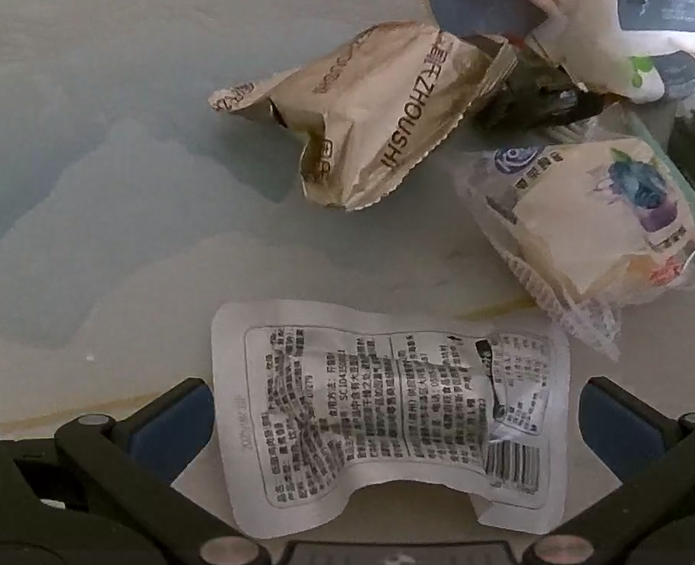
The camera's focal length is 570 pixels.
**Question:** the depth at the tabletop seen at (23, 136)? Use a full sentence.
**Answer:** The tabletop seen at (23, 136) is at a depth of 21.4 centimetres.

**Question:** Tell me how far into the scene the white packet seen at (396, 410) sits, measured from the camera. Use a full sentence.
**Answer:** The camera sees the white packet seen at (396, 410) at a depth of 15.6 centimetres.

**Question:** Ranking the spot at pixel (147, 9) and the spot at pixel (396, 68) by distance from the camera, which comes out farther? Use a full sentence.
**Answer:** Comparing how far the spot at pixel (147, 9) and the spot at pixel (396, 68) are from the camera, the farther is the spot at pixel (147, 9).

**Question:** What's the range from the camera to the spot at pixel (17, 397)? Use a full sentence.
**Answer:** The spot at pixel (17, 397) has a depth from the camera of 16.0 centimetres.

